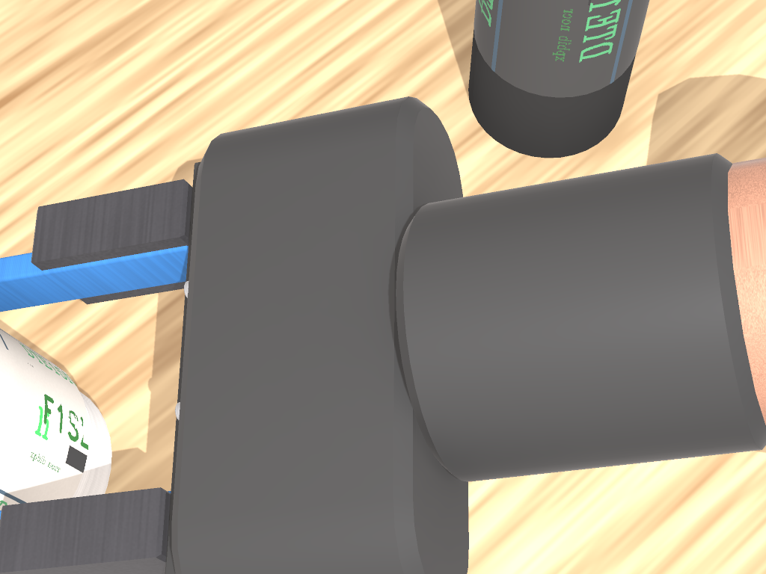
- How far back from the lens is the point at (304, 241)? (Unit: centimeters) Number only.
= 38.9
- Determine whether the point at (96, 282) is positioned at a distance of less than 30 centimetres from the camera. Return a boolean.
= false
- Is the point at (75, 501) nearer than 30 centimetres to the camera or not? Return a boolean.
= false
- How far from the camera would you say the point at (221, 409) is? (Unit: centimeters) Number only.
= 37.8
